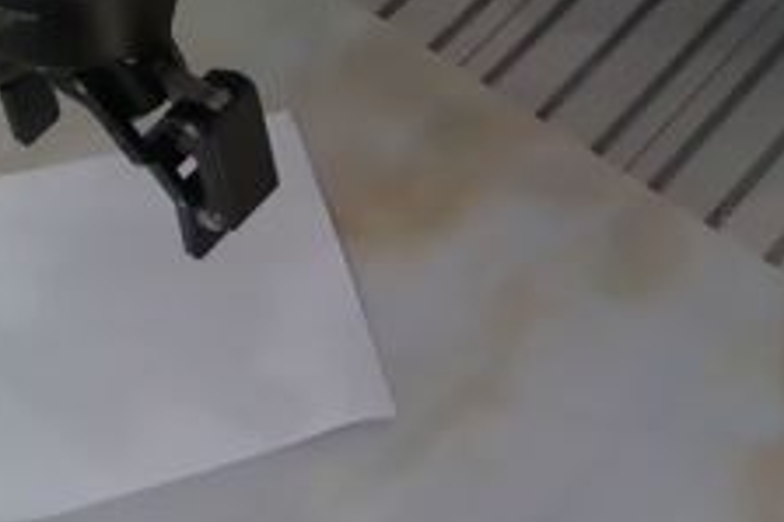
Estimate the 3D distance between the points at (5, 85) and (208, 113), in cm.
12.8
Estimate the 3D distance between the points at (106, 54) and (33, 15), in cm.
3.0
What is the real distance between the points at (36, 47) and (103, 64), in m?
0.035
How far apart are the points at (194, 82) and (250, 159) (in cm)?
4.2
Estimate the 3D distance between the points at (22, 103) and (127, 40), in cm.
12.5
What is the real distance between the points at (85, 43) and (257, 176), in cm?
8.6
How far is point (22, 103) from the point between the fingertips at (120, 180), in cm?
4.8
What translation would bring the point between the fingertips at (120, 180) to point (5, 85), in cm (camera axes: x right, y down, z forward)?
-4.1, -3.5, -2.1
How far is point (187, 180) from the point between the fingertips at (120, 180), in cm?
7.4
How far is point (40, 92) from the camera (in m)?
0.647
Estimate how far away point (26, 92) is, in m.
0.639
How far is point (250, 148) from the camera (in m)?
0.567
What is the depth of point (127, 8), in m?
0.522
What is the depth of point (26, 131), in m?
0.653
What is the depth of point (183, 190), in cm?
58.6
